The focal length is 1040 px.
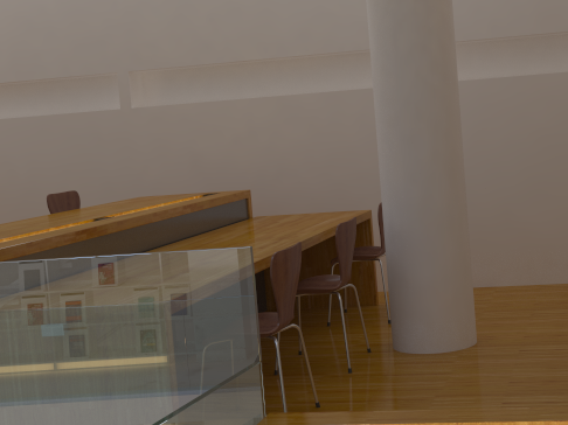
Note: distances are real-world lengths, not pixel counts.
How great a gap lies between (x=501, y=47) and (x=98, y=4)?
285 cm

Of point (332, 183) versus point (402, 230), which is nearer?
point (402, 230)

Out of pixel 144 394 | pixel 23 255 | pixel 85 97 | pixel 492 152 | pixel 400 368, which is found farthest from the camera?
pixel 85 97

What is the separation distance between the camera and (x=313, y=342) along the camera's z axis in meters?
5.58

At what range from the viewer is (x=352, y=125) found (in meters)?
6.99

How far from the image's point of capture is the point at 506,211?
6.74 metres

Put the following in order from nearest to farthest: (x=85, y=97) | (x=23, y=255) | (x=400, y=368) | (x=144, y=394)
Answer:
(x=144, y=394)
(x=23, y=255)
(x=400, y=368)
(x=85, y=97)

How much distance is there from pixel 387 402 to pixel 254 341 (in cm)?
105

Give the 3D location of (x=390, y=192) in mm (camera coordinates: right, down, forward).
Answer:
(526, -100, 5066)

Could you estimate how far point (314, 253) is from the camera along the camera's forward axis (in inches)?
260

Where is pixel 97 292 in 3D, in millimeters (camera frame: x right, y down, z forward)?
(-608, 262, 3506)

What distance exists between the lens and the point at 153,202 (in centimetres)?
613

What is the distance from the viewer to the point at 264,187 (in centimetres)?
722

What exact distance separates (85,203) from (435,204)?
340 cm

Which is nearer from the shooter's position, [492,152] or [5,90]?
[492,152]

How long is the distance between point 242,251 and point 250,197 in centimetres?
330

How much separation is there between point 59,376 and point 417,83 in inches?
89.3

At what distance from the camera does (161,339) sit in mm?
3473

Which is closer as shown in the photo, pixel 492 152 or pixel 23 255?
pixel 23 255

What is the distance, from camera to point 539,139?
663 centimetres

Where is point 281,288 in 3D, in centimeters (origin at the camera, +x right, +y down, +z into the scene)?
(-1, 29, 395)

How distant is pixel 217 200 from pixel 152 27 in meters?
1.80

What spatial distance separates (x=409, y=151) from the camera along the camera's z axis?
196 inches
